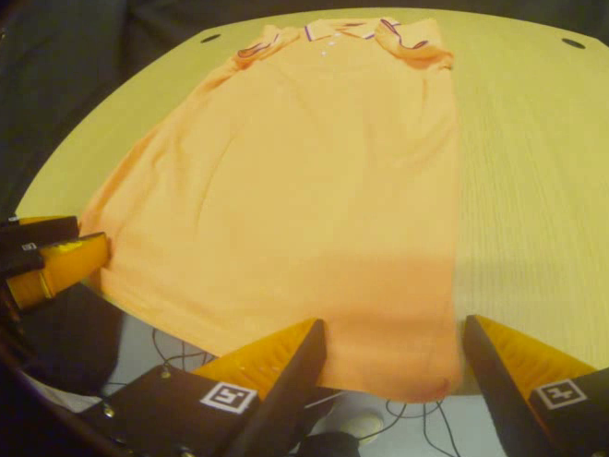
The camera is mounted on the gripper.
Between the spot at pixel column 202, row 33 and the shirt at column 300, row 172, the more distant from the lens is the spot at pixel column 202, row 33.
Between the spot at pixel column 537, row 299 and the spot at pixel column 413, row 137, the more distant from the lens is the spot at pixel column 413, row 137.
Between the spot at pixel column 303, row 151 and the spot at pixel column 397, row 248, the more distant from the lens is the spot at pixel column 303, row 151.
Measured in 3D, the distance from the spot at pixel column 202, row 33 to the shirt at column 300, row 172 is 78.0 cm.
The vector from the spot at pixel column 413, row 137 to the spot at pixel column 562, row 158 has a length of 13.4 cm.
